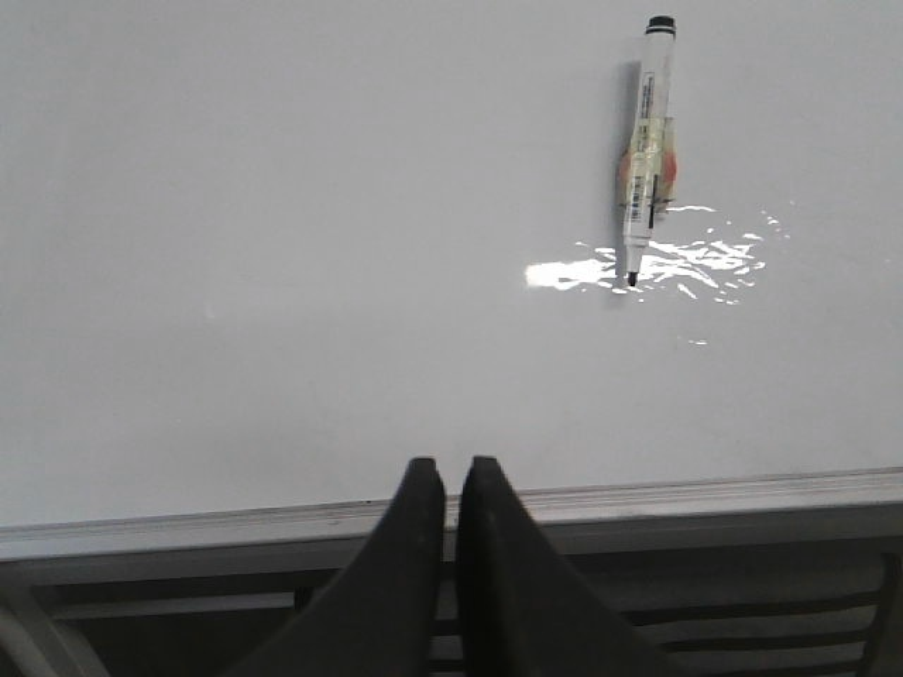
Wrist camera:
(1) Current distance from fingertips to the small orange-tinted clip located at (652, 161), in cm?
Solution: 28.2 cm
